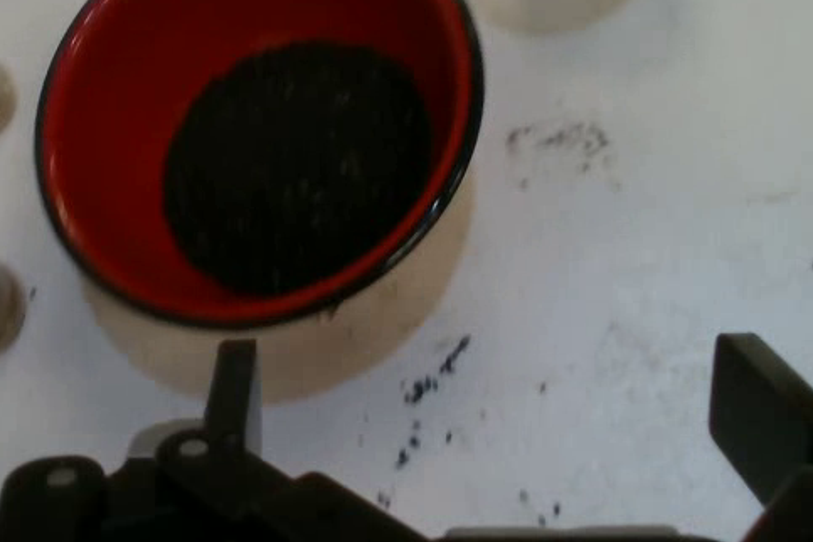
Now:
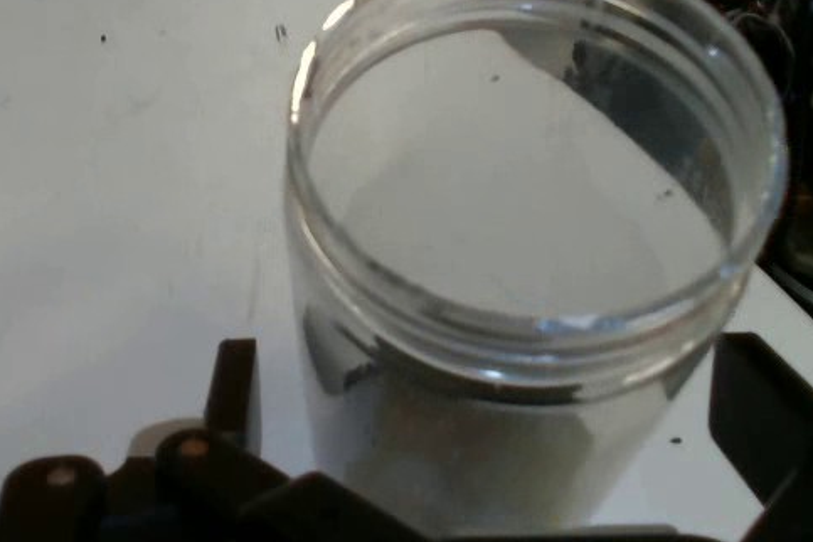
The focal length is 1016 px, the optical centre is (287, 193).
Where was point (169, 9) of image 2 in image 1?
out of view
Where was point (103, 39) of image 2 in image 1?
out of view
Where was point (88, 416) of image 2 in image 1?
out of view
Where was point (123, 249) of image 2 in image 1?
out of view
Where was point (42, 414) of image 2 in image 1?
out of view
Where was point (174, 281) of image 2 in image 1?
out of view
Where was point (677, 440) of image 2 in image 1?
out of view
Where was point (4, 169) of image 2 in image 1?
out of view
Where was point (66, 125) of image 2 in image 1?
out of view
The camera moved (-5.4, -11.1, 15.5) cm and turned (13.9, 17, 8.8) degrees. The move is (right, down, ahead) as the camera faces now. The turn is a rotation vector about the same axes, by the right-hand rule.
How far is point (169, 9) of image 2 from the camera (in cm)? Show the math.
In image 1: out of view, so can't triangulate
Depth ≈ 39.9 cm
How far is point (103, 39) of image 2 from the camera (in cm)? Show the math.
In image 1: out of view, so can't triangulate
Depth ≈ 39.3 cm
